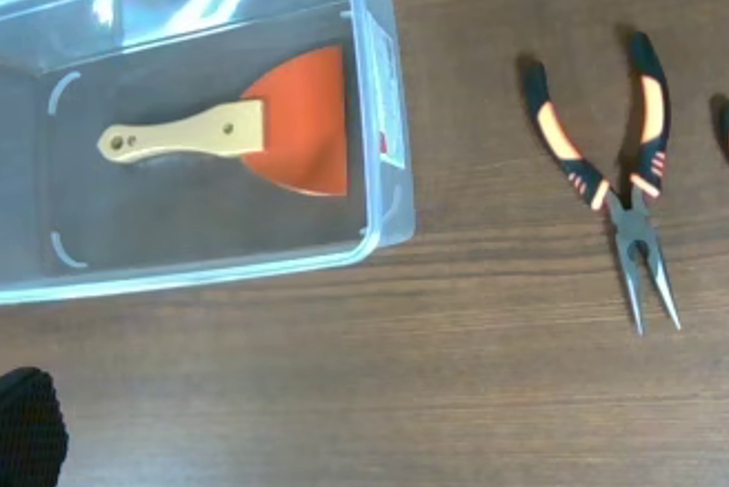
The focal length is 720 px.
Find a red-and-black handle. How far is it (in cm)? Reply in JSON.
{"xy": [587, 181], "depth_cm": 40.4}
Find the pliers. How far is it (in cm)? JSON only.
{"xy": [638, 239], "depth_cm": 39.6}
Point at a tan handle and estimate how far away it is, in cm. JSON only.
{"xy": [223, 132], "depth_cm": 47.5}
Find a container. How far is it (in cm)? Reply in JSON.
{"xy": [130, 45], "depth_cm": 52.4}
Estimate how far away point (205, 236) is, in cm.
49.3
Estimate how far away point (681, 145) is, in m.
0.405
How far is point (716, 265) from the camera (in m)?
0.391
